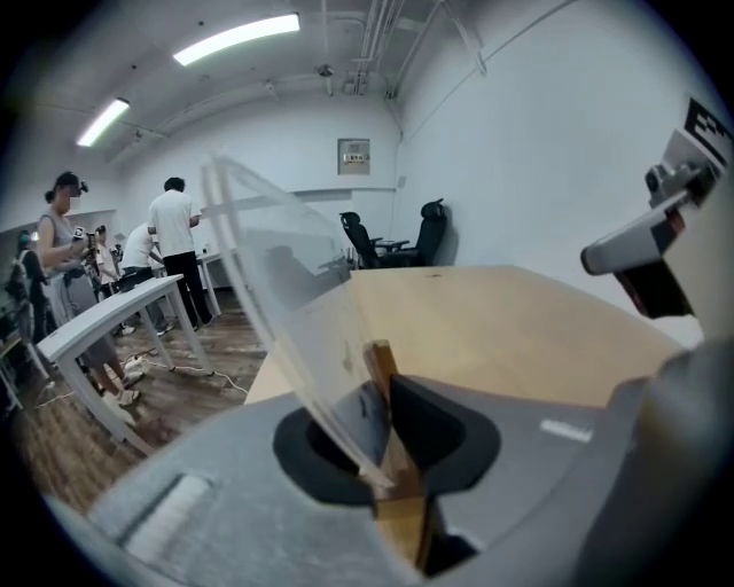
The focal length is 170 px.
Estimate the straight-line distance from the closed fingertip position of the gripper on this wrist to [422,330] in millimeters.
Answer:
200

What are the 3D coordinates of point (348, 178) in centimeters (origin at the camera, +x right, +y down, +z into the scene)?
(-34.4, -156.0, 215.1)

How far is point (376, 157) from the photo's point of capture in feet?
6.86

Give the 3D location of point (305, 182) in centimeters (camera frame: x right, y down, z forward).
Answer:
(-92.8, -149.1, 208.6)

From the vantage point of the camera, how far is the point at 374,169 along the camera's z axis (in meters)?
2.15

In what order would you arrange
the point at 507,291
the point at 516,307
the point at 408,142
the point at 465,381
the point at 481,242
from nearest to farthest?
1. the point at 465,381
2. the point at 516,307
3. the point at 507,291
4. the point at 481,242
5. the point at 408,142

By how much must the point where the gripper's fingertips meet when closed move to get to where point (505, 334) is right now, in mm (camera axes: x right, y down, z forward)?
(229, 25, 152)

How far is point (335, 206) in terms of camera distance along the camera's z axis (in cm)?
235.0

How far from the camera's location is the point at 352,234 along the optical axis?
1.84m

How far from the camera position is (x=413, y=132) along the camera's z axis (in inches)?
65.11

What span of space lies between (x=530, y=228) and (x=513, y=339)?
0.76 m

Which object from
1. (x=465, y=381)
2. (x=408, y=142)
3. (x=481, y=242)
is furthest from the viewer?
(x=408, y=142)

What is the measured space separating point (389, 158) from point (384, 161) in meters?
0.08

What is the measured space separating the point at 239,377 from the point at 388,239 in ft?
7.92

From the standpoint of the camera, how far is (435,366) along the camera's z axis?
214 mm

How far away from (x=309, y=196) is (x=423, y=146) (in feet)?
5.39

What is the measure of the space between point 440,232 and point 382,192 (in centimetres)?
144.2

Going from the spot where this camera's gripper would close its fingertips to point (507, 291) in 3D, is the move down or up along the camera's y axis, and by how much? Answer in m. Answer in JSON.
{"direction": "up", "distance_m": 0.050}

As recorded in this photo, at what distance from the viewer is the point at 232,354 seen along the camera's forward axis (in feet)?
3.87

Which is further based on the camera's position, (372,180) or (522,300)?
(372,180)

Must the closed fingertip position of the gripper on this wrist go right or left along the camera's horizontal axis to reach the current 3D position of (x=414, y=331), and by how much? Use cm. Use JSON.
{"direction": "right", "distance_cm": 6.4}

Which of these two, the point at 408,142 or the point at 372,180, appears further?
the point at 372,180

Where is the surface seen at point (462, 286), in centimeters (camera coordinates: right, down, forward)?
(26.9, -1.3, 48.6)

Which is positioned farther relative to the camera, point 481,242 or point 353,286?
point 481,242

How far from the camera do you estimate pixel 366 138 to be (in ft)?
6.45

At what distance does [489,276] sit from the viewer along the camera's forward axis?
567 mm

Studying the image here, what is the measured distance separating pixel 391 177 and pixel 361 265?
4.577ft
